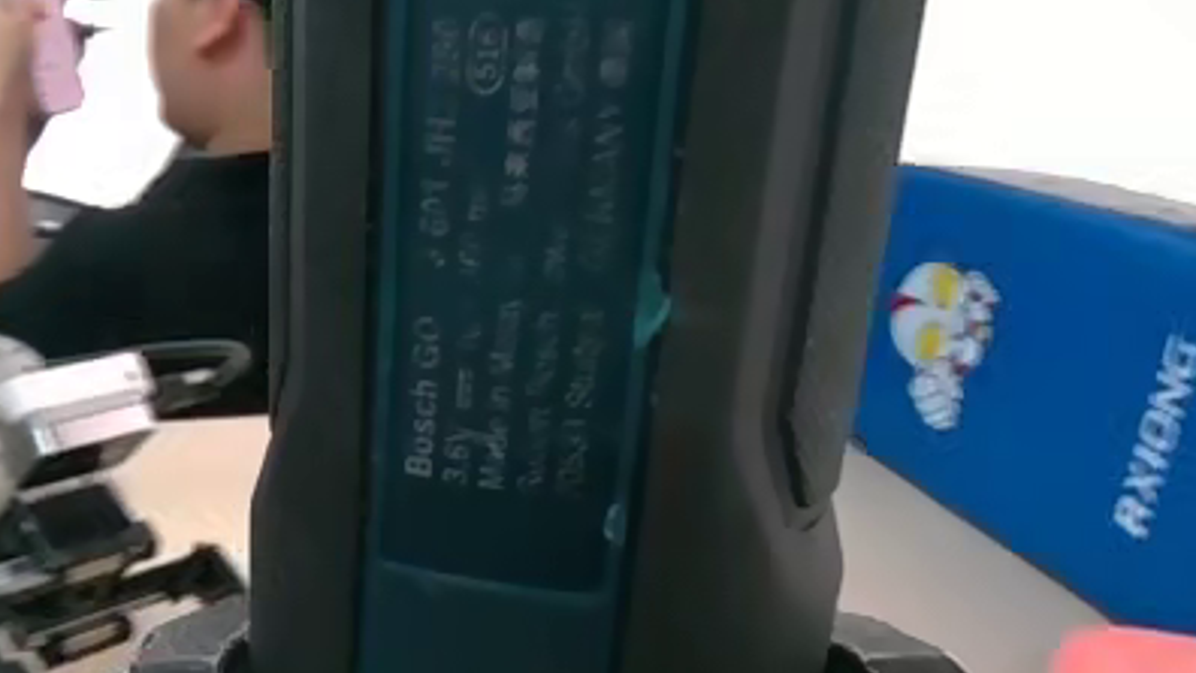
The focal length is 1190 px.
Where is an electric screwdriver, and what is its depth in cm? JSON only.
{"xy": [596, 43], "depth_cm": 5.6}
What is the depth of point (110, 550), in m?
0.360
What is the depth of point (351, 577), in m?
0.065
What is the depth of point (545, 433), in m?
0.060
